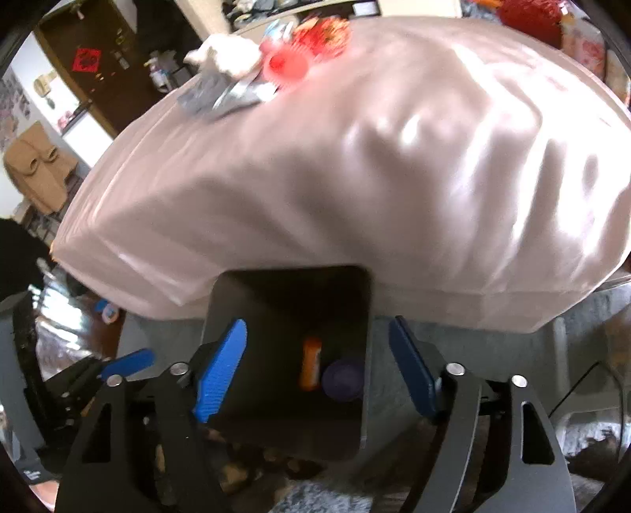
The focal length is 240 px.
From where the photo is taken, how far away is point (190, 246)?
21.8 cm

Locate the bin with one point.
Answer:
[288, 425]

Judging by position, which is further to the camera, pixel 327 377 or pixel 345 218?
pixel 327 377

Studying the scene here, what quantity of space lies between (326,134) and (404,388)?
0.41m

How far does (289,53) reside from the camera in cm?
12.7

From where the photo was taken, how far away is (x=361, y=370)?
0.19 meters

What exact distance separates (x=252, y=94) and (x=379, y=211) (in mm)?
125

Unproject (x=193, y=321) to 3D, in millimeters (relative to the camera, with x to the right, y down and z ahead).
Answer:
(-300, 152, 532)

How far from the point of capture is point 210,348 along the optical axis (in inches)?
3.46

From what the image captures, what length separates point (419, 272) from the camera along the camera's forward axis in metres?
0.19

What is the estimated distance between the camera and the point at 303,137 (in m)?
0.11

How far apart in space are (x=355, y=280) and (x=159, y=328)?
0.61 m

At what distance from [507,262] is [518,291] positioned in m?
0.06

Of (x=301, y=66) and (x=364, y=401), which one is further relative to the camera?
(x=364, y=401)

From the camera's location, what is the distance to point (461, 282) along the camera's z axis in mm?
188

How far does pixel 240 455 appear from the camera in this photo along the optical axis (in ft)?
1.07

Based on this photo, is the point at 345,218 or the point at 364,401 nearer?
the point at 345,218

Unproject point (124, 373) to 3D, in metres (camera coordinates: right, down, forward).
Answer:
(-0.164, 0.098, 0.144)
